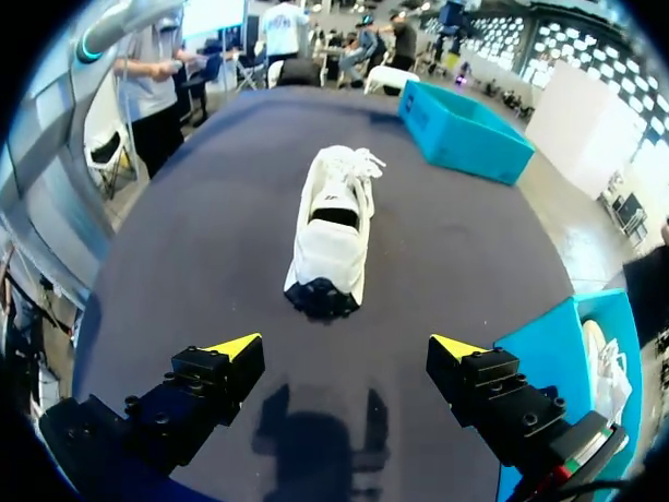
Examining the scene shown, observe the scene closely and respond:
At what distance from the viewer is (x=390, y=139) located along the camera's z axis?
1.762 ft

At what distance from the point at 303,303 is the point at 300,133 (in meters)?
0.443

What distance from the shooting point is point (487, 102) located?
14.049 ft

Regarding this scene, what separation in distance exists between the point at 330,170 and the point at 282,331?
0.207 meters

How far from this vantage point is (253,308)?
254 mm

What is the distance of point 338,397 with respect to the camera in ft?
0.660

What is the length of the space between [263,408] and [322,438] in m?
0.067

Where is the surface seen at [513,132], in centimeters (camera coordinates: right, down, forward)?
(51.9, -35.5, 45.3)

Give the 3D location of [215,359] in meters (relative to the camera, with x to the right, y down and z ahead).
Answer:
(-0.048, 0.042, 0.075)

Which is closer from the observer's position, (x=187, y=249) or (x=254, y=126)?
(x=187, y=249)

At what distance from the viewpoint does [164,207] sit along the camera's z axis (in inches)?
13.40

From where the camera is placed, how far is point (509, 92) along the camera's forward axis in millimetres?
4111

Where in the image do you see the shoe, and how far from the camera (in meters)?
[332,232], 0.177 meters

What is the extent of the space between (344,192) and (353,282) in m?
0.105

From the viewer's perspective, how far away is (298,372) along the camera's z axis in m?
0.215

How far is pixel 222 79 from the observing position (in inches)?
106.30

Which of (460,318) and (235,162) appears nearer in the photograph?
(460,318)

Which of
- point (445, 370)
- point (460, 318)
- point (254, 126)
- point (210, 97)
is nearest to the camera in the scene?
point (445, 370)
